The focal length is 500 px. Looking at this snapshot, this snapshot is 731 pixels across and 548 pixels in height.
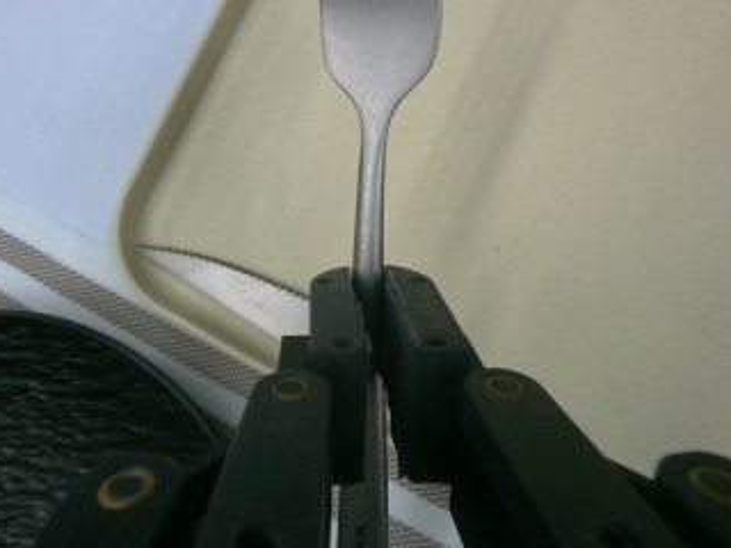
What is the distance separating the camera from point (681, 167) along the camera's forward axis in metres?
0.18

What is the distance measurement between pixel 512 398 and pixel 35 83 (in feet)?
0.75

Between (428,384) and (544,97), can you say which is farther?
(544,97)

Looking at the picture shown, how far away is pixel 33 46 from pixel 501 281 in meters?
0.21

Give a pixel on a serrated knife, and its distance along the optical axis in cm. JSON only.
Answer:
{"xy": [220, 286], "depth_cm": 18.7}

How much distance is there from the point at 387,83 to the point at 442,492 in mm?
145

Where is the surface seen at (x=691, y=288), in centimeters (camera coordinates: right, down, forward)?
(11.0, 0.5, 17.6)

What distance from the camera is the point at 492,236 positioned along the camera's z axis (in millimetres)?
181

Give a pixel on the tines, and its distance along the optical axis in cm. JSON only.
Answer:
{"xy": [380, 44], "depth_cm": 9.0}

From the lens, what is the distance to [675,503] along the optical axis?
51 millimetres

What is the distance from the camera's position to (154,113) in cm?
19.4

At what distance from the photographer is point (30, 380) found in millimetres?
175

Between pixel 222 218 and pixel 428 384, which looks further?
pixel 222 218

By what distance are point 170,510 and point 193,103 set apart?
0.17m

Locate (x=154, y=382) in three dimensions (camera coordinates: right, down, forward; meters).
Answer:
(-0.073, 0.037, 0.165)

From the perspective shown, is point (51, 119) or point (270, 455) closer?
point (270, 455)

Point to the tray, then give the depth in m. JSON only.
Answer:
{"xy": [585, 229], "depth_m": 0.179}

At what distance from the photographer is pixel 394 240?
0.602 ft

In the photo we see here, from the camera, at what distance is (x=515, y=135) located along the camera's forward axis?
0.597ft

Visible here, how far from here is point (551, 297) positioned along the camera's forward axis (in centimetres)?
17.9
